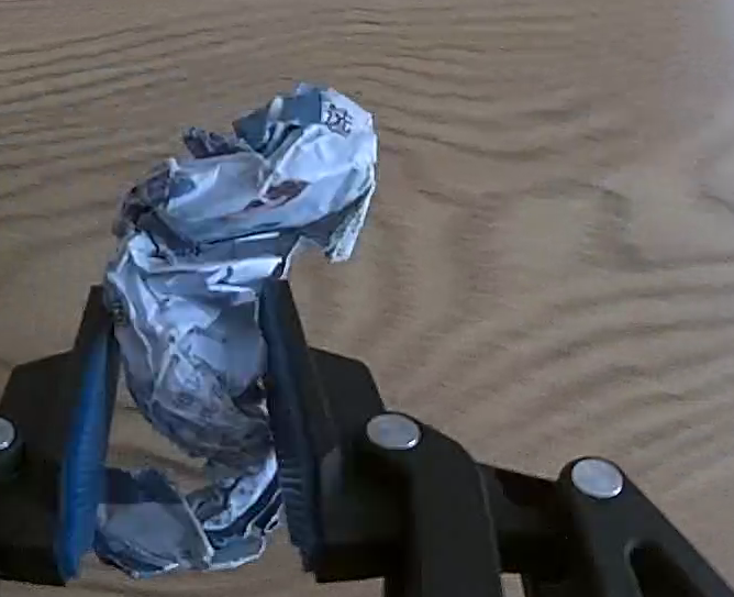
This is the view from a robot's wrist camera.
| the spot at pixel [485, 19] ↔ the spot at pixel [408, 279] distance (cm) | 9.1 |
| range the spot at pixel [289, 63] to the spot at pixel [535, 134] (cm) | 7.5 |
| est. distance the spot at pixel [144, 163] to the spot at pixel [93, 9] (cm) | 6.1 |
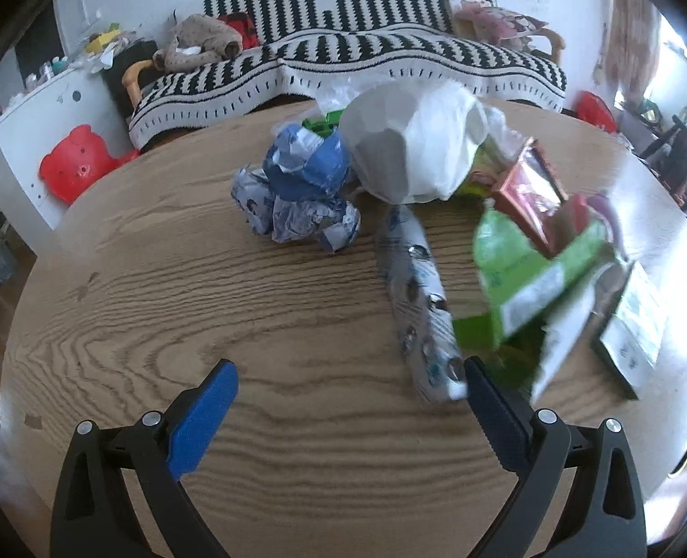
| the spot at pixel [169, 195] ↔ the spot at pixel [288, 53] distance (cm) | 70.1 |
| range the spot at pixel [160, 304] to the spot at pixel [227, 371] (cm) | 10.7 |
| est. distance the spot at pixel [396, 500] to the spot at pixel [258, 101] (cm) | 93.9 |
